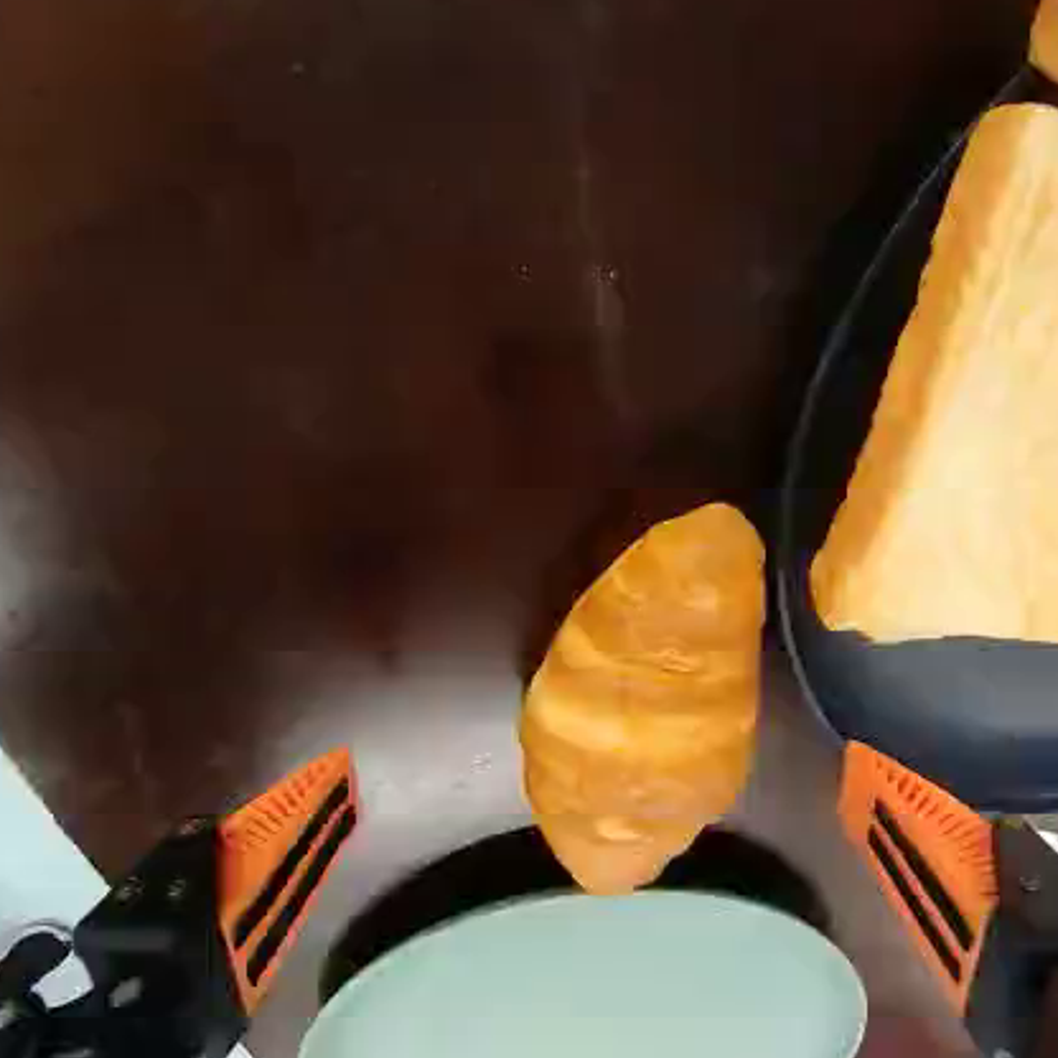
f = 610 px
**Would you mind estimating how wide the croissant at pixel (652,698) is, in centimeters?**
The croissant at pixel (652,698) is roughly 6.5 cm across.

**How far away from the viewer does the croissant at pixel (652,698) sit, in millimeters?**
The croissant at pixel (652,698) is at a depth of 158 mm.

